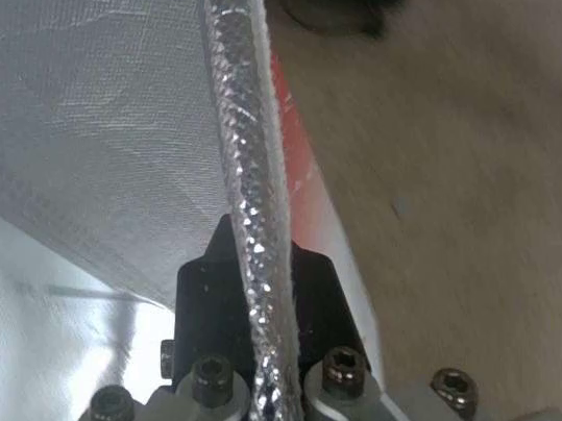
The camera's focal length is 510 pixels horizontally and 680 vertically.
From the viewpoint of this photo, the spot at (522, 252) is 0.762 meters away.
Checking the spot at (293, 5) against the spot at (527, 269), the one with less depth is the spot at (527, 269).
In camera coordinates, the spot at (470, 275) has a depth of 0.746 meters.
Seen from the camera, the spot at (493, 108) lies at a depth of 0.877 meters.
